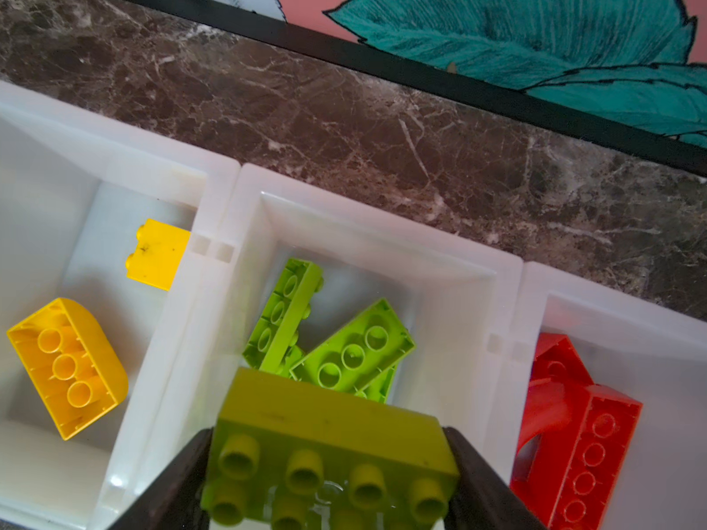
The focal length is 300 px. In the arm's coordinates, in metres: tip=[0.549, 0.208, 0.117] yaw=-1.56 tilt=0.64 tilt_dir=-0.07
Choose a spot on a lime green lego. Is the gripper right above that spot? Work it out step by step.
Lime green lego: pixel (330, 427)
Spot straight below the gripper: (325, 441)
Gap right in the picture ≈ 0.000 m
Gap up in the picture ≈ 0.012 m
Picture right, in the arm's axes = (cos(yaw), sin(yaw)) = (cos(-1.56), sin(-1.56)) = (0.011, -1.000)
Picture up, in the arm's axes = (-sin(yaw), cos(yaw)) = (1.000, 0.011)
Move = gap right × picture right + gap up × picture up = 0.000 × (0.011, -1.000) + 0.012 × (1.000, 0.011) = (0.012, 0.000) m
New position = tip + move = (0.549, 0.208) + (0.012, 0.000) = (0.561, 0.208) m
Distance to move = √(0.012² + 0.000²) = 0.012 m
Lined up (within 0.02 m)? 0.012 < 0.02, so yes
